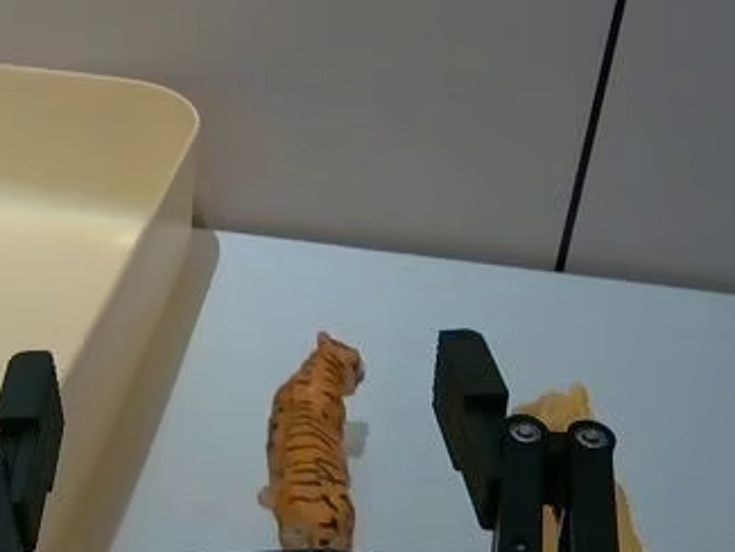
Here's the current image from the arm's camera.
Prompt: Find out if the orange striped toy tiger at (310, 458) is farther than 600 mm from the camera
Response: no

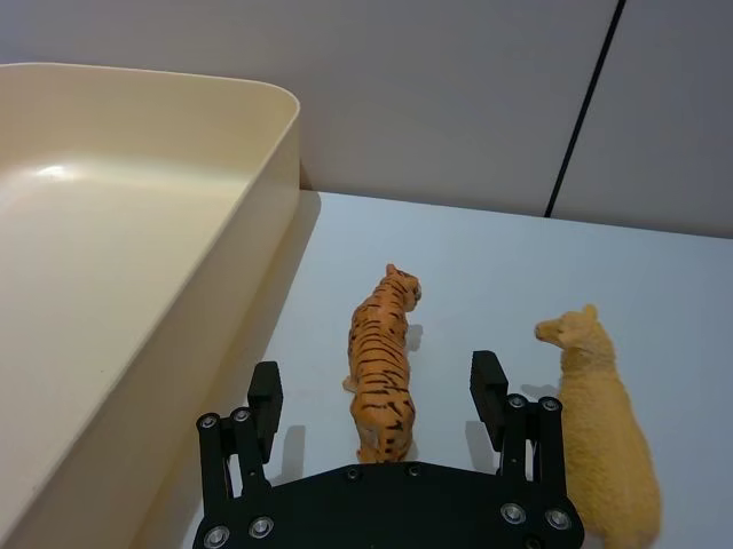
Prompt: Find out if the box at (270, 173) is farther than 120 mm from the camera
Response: yes

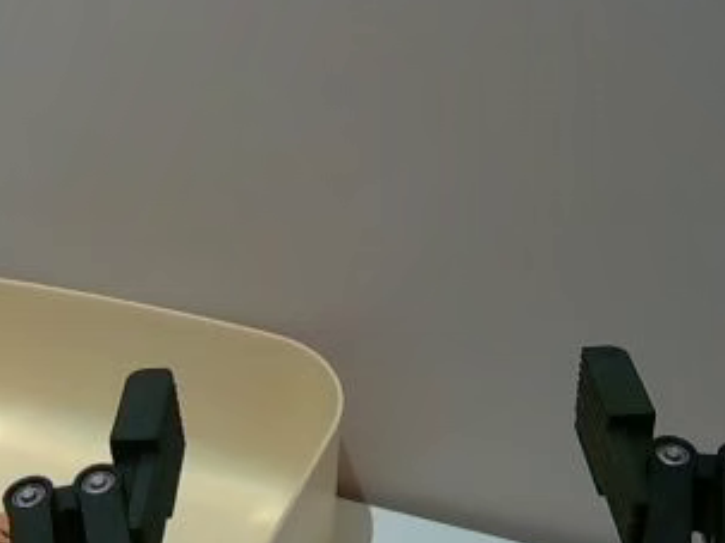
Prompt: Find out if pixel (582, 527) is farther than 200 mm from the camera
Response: yes

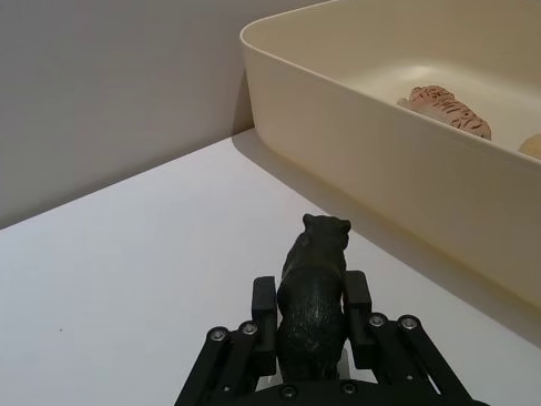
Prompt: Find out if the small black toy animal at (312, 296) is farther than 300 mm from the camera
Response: no

